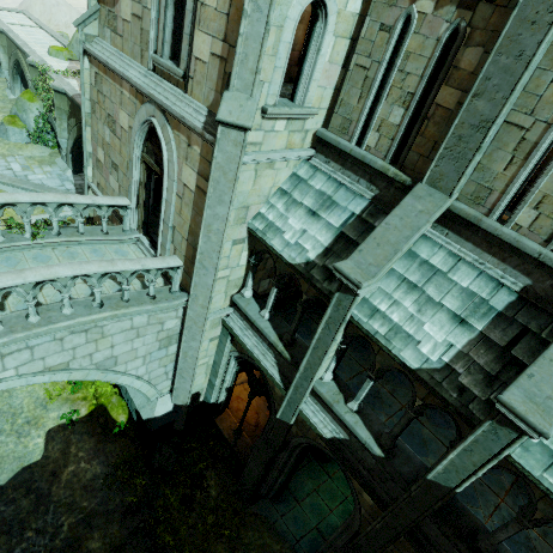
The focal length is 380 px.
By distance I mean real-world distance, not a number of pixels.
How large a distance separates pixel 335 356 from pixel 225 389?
5792mm

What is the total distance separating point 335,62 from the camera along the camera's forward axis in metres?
8.21

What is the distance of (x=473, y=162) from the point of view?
6.71 meters

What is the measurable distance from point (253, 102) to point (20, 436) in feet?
41.8

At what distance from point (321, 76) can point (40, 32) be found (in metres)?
34.2

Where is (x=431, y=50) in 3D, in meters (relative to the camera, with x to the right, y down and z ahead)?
(2.68, -3.95, 6.99)

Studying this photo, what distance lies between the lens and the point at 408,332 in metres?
7.23

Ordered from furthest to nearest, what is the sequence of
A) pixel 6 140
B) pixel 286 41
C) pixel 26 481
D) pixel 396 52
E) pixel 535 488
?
1. pixel 6 140
2. pixel 26 481
3. pixel 396 52
4. pixel 286 41
5. pixel 535 488

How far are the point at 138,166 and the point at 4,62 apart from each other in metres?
29.9

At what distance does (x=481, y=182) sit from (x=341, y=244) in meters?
2.70

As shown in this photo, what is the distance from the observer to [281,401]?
10.5m

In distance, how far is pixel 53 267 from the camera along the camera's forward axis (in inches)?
286

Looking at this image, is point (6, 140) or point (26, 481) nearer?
point (26, 481)

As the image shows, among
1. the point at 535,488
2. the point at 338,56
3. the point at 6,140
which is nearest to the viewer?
the point at 535,488

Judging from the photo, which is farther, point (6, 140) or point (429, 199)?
point (6, 140)

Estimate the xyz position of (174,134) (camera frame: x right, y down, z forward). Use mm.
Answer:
(-2408, -3303, 8734)

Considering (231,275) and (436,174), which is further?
(231,275)

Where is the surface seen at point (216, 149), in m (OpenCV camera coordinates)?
(-1.19, -2.47, 7.34)

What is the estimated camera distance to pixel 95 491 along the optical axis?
11529mm

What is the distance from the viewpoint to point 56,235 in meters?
9.94

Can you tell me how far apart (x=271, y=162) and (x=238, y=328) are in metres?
4.82

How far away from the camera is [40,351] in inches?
311

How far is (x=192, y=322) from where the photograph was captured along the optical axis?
10156 mm
